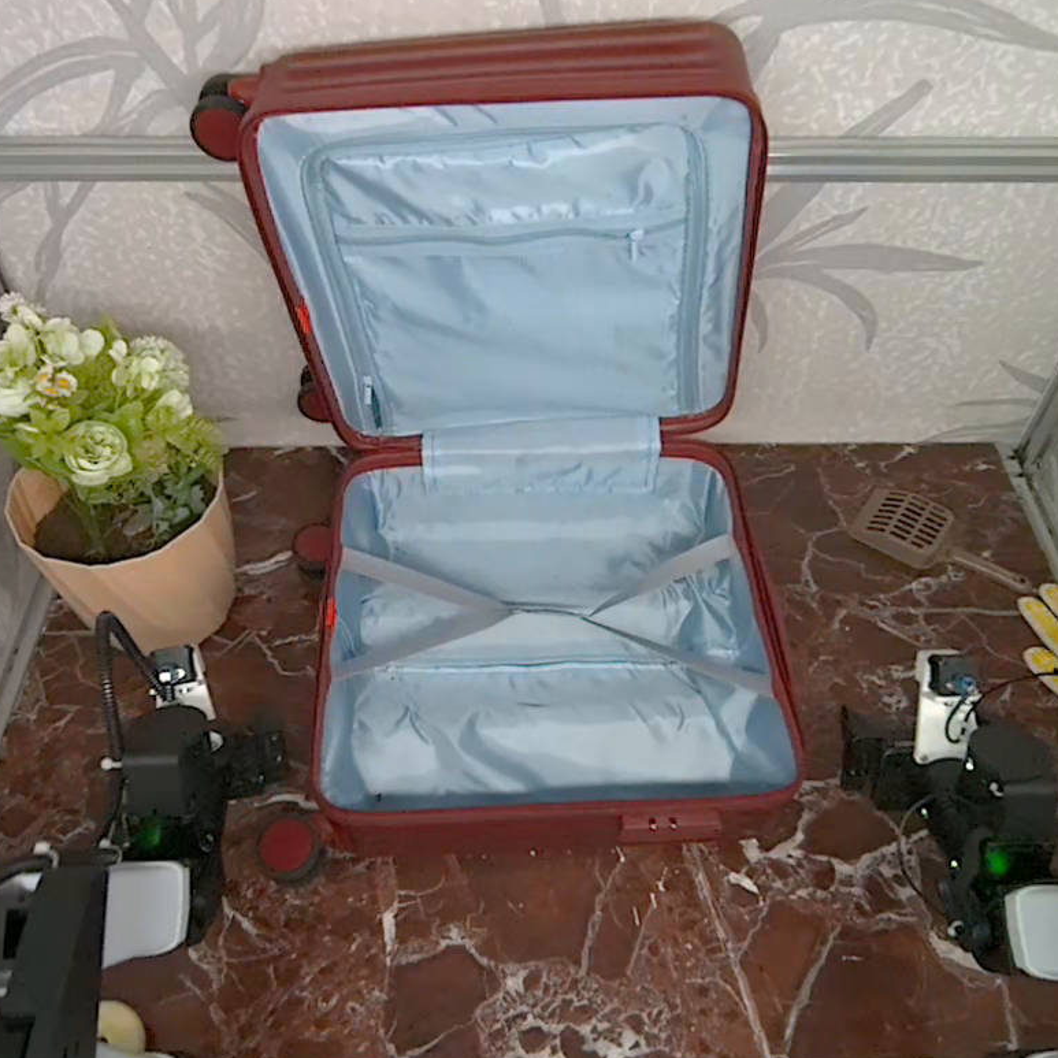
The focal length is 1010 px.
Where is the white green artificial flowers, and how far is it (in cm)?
(158, 460), 96.6 cm
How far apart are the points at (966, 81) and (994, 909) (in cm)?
72.7
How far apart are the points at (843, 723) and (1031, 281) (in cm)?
56.5
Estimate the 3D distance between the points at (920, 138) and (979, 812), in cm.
63.8
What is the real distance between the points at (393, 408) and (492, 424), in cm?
10.6
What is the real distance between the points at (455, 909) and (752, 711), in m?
0.326
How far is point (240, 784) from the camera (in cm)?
86.2
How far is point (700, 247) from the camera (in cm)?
88.6
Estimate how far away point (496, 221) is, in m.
0.867
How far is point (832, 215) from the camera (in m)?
1.037
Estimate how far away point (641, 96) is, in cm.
78.9
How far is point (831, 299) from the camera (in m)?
1.116
